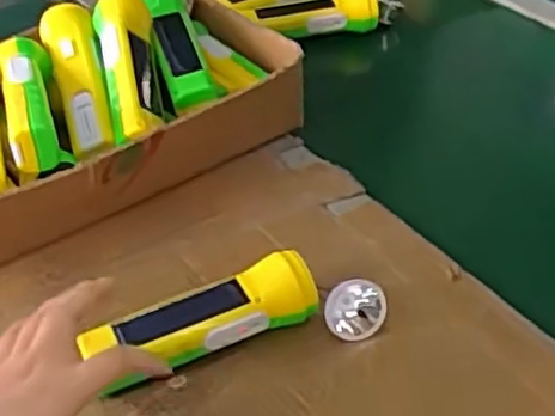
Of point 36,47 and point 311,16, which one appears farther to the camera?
point 311,16

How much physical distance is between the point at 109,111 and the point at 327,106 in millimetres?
731

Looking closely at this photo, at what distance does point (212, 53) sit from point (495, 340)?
1.271 ft

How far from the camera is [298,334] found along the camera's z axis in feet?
1.816

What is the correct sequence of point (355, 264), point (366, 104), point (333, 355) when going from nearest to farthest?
1. point (333, 355)
2. point (355, 264)
3. point (366, 104)

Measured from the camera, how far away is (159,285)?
59.3 cm

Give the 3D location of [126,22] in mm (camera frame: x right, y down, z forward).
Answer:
(-135, -166, 695)

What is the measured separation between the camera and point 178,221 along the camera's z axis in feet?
2.104

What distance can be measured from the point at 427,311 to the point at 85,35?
0.386 meters

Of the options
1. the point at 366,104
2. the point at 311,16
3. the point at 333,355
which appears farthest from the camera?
the point at 366,104

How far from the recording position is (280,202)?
0.663 metres

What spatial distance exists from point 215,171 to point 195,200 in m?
0.041

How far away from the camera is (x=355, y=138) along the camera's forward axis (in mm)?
1373

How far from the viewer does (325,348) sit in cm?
54.5

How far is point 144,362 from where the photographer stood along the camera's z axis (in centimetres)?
44.3

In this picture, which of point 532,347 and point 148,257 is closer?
point 532,347

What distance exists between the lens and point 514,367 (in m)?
0.531

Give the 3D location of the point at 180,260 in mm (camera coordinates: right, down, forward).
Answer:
(-78, 41, 610)

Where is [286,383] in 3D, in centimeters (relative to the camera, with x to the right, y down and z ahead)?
(0.6, 12.0, 52.1)

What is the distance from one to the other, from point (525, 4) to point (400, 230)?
18.36 inches

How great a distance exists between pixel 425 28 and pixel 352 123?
0.238 meters

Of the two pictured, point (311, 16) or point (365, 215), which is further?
point (311, 16)

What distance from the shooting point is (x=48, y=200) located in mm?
585
